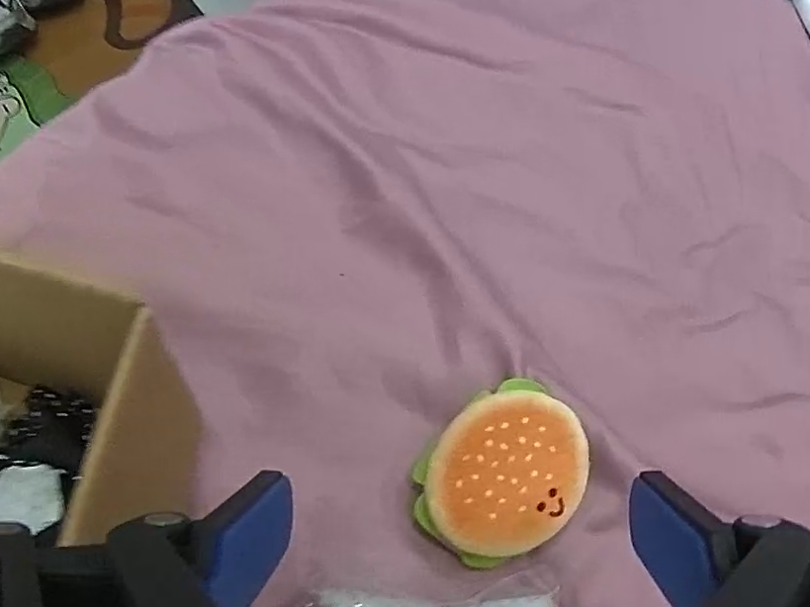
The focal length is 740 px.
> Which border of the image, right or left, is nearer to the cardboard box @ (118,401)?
left
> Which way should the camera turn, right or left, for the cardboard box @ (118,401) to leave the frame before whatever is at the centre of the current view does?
right
